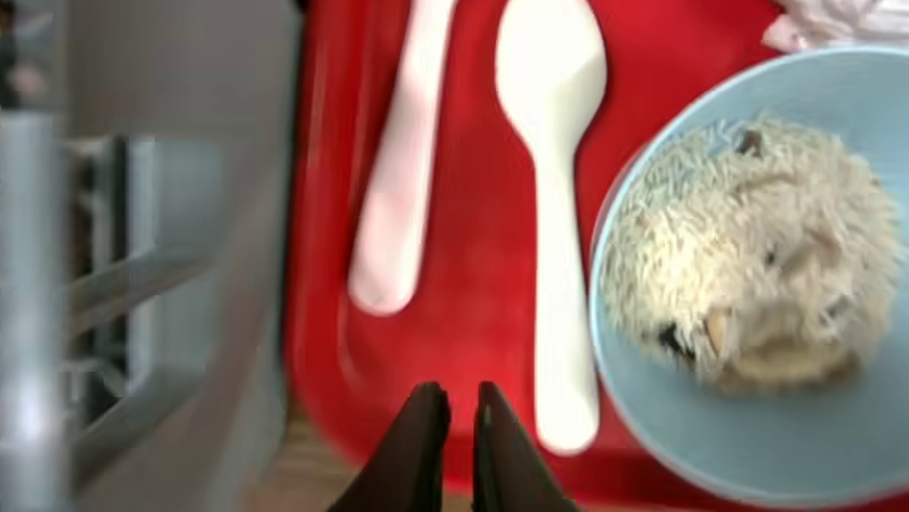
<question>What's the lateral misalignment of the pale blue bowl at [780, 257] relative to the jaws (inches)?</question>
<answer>right by 4</answer>
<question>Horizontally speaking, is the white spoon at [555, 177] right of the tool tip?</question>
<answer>yes</answer>
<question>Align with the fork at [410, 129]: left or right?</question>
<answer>left</answer>
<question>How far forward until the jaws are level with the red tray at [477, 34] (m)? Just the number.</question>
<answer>0.10</answer>
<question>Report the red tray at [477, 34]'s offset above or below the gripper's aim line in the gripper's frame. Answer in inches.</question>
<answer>up by 2</answer>
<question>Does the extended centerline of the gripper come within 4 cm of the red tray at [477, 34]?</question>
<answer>no</answer>
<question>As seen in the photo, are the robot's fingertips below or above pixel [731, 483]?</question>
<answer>above</answer>
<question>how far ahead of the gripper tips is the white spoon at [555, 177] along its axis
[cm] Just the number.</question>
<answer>9</answer>
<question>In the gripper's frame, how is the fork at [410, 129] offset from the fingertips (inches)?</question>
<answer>left by 1, up by 1 and forward by 4</answer>
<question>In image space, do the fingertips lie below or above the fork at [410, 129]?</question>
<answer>below</answer>
